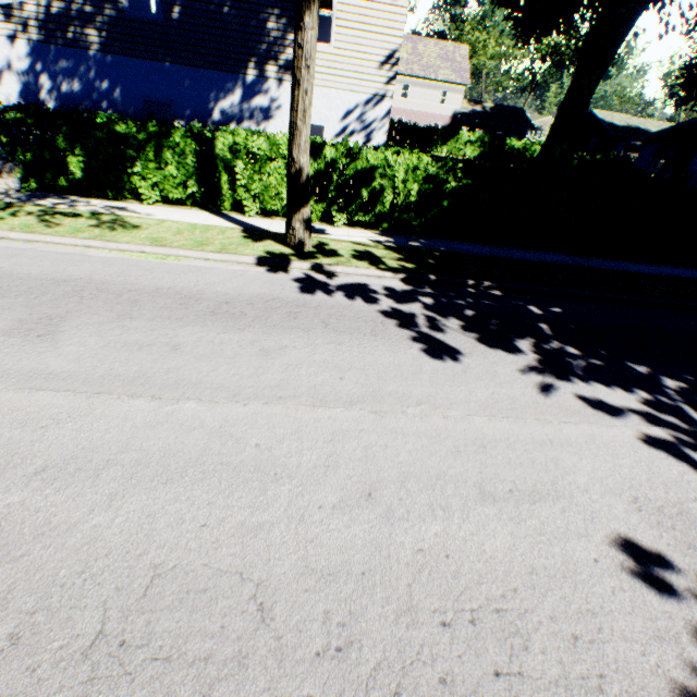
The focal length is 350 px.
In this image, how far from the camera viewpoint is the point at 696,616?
3.01 metres

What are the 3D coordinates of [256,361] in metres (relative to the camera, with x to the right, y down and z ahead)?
(-1.34, 0.18, 5.06)

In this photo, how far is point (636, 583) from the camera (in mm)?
3172

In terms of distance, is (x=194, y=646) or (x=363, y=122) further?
(x=363, y=122)

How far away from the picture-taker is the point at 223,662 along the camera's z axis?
93.9 inches

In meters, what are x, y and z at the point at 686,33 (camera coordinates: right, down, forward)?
(13.28, -12.38, 13.69)

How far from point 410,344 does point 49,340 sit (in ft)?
17.5

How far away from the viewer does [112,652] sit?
2.35 metres

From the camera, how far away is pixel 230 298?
6.45m

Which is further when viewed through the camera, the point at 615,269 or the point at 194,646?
the point at 615,269

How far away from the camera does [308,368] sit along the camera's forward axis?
5.07 metres

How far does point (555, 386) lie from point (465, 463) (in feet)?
8.30

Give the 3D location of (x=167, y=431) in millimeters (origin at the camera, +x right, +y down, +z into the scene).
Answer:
(-2009, 923, 3861)

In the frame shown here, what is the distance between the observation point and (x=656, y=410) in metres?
5.31

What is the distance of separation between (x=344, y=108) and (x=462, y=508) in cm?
1264

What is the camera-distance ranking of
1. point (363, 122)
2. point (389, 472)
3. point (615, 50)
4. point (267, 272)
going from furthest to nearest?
1. point (615, 50)
2. point (363, 122)
3. point (267, 272)
4. point (389, 472)

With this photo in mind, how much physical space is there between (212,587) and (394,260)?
7715mm

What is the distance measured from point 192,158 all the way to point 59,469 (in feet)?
30.0

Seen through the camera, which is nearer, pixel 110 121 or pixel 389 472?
pixel 389 472

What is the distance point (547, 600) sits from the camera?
2959 mm

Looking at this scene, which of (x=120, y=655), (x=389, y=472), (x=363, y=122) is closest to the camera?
(x=120, y=655)

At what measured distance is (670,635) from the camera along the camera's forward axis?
287 centimetres

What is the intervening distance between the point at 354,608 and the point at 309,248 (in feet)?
24.9
